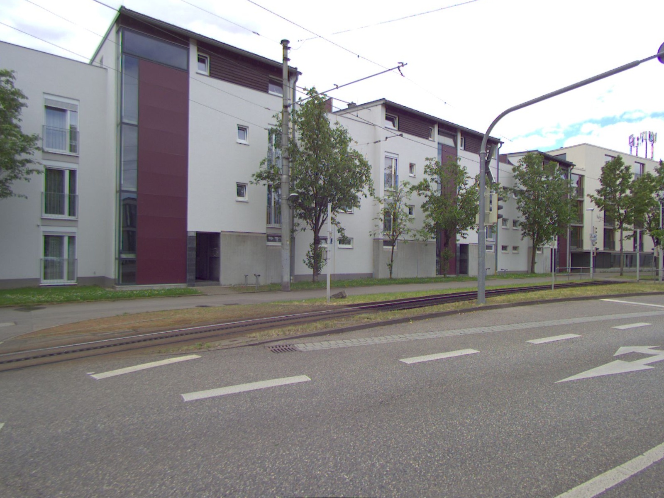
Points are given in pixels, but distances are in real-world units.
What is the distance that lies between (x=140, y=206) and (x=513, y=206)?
32.1 m

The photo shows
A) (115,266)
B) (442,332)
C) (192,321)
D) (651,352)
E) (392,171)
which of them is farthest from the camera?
(392,171)

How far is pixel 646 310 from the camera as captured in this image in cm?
1115

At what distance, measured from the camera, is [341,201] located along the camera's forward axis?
20653mm

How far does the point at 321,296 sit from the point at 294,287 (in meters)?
4.39

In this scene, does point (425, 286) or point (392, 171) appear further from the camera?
point (392, 171)

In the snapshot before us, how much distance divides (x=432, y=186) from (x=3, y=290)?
2460cm

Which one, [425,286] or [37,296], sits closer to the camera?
[37,296]

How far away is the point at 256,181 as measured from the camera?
2065 cm

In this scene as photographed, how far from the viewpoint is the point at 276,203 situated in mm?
20334

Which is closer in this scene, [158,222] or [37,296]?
[37,296]

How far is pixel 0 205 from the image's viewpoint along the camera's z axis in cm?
1647

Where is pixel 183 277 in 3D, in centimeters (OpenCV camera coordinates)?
(-668, 122, 1845)

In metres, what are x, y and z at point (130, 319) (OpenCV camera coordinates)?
(-4.70, 1.58, 9.55)

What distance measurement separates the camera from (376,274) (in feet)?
84.9

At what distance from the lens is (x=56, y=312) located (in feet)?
37.5

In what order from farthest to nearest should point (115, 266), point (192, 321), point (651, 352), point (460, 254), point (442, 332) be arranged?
point (460, 254) → point (115, 266) → point (192, 321) → point (442, 332) → point (651, 352)

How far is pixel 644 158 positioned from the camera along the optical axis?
5132cm

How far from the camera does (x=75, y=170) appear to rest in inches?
712

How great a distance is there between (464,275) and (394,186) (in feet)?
26.4

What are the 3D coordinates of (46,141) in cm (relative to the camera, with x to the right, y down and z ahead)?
(-1230, -446, 1773)

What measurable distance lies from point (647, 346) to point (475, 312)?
12.9 ft

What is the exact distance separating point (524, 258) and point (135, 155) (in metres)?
34.5
